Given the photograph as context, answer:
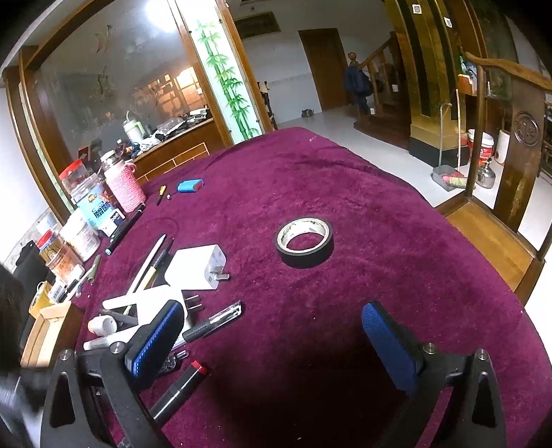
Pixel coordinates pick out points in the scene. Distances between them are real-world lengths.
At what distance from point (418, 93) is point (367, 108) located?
4.809 feet

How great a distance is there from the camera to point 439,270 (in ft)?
0.474

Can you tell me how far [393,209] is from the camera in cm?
21.8

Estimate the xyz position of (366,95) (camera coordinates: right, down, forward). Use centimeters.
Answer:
(129.1, -186.5, 249.6)

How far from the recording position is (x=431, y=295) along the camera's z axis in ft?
0.432

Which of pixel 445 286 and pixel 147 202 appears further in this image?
pixel 147 202

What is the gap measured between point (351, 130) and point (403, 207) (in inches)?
121.06

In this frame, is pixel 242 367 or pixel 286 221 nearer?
pixel 242 367

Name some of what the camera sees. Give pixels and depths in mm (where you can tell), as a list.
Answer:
- black-and-clear plastic pen (213,321)
- blue rectangular case (189,185): 454 mm
- magenta plush-covered tabletop (399,242): 184 mm
- red cap (199,367): 134 mm

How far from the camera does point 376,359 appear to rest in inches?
4.45

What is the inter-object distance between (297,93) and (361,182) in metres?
4.516

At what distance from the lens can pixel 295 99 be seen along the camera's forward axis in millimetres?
3939

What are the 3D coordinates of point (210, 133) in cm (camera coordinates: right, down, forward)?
(-37.1, -52.8, 113.2)

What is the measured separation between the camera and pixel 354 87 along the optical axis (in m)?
2.410

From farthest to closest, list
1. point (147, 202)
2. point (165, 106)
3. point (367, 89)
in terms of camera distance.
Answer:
point (367, 89) → point (165, 106) → point (147, 202)

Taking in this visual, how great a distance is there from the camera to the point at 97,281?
0.294m

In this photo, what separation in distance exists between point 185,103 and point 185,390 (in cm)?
144.3

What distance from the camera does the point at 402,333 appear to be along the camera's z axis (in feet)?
0.232
